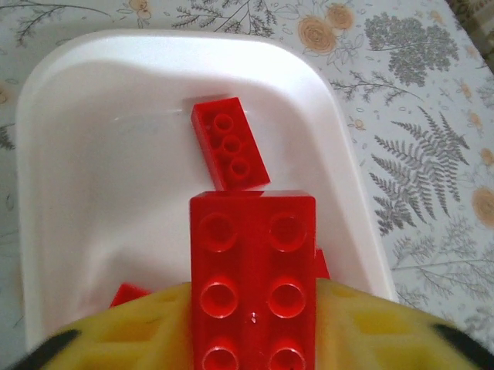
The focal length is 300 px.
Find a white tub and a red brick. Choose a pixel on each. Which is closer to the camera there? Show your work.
White tub: pixel (69, 116), depth: about 15.3 cm
Red brick: pixel (252, 277), depth: about 7.4 cm
Compare the depths: 7.4 < 15.3
Closer to the camera: red brick
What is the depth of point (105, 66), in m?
0.154
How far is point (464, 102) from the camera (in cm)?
32.6
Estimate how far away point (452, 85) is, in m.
0.327
